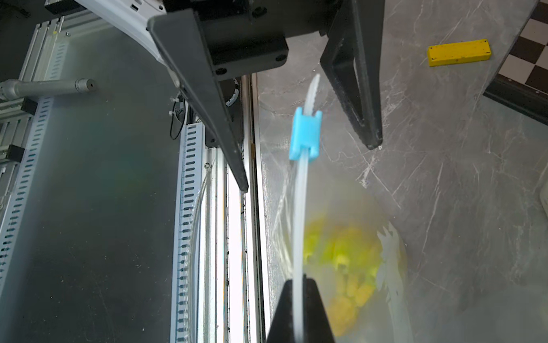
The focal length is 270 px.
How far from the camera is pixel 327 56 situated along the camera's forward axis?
7.09 inches

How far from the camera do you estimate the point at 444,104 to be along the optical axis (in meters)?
0.405

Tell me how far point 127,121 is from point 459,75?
0.631 m

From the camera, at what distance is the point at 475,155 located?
375 millimetres

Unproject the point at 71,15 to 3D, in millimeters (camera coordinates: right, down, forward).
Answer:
(-531, -387, 737)

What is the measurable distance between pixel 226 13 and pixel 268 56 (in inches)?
1.53

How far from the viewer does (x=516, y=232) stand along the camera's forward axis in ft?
1.115

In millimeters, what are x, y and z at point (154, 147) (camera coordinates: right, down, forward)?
(-225, -47, 545)

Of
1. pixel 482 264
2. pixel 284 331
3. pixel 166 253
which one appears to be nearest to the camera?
pixel 284 331

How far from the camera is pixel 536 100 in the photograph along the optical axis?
1.109ft

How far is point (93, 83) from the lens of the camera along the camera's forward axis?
618 millimetres

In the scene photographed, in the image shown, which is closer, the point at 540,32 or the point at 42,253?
the point at 540,32

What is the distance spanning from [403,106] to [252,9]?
36.7cm

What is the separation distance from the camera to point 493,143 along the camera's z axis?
0.371 m

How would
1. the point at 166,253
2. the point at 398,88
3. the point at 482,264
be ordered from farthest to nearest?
the point at 166,253 → the point at 398,88 → the point at 482,264

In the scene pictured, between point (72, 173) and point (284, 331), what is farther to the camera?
point (72, 173)

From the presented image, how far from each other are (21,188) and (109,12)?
45.0cm

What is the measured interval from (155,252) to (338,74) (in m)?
0.430

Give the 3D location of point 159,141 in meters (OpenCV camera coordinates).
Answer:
(-0.215, -0.057, 0.544)

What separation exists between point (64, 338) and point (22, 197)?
0.928ft

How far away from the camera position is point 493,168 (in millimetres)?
364

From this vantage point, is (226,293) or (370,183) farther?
(226,293)

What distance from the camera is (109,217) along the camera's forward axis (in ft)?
1.736
